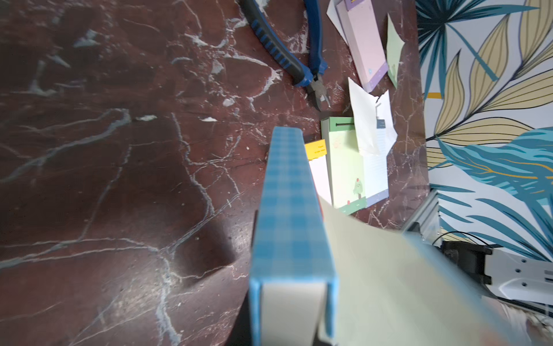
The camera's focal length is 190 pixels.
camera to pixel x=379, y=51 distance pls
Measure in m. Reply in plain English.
Maybe 0.366 meters.
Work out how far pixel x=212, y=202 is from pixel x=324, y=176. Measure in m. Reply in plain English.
The distance is about 0.155 meters.
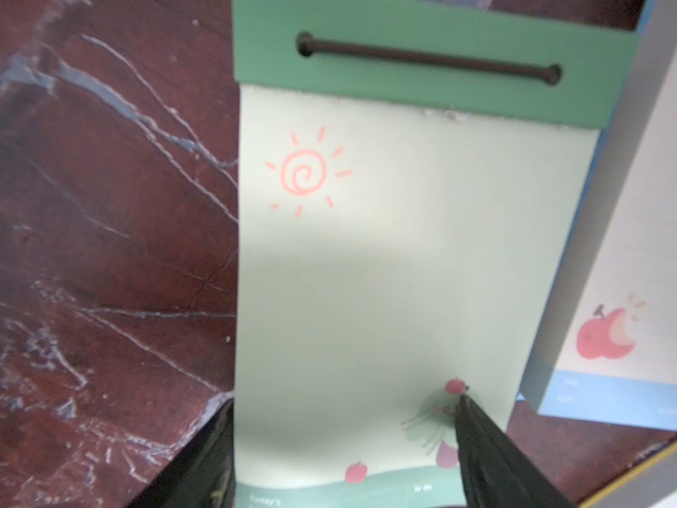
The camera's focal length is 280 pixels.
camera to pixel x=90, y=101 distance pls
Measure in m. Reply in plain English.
Maybe 0.082 meters.
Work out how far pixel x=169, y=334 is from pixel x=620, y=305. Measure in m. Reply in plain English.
The distance is about 0.149 meters.
